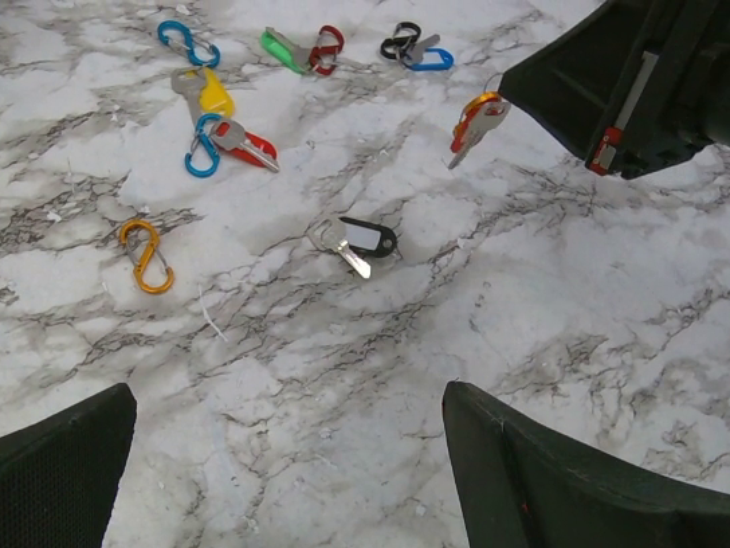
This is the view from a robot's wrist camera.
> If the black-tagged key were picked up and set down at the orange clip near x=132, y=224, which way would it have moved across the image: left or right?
Left
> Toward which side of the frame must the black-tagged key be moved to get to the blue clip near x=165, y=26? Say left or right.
Left
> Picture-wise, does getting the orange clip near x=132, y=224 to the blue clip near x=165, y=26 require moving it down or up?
Up
